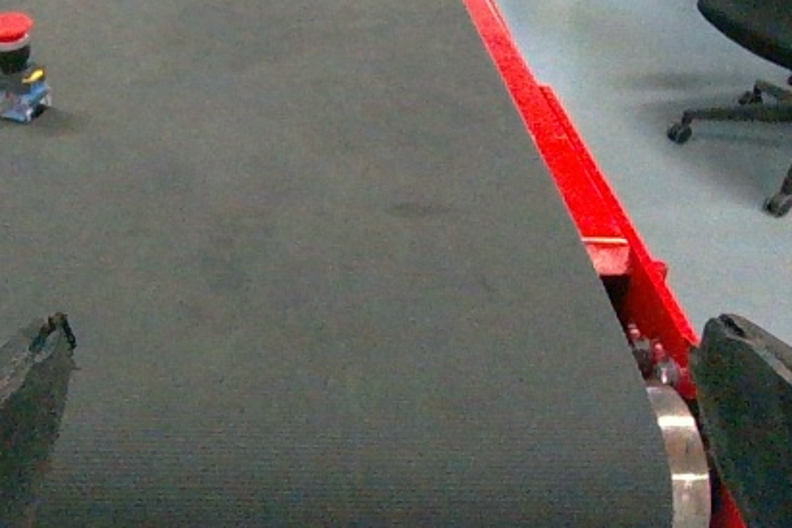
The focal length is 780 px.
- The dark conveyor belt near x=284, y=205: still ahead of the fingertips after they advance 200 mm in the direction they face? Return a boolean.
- true
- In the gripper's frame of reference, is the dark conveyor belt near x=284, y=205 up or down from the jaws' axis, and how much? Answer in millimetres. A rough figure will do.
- down: 211 mm
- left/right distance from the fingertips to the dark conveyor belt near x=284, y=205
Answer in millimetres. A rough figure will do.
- left: 31 mm
